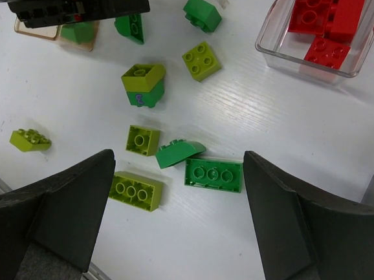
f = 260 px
The lime square located at column 201, row 60 is positioned to the gripper's right.
Distance from the claw tips to the green block located at column 202, row 13 is estimated at 7.1 in.
The lime square located at column 201, row 60 lies ahead of the gripper tips, along the gripper axis, by 5.9 in.
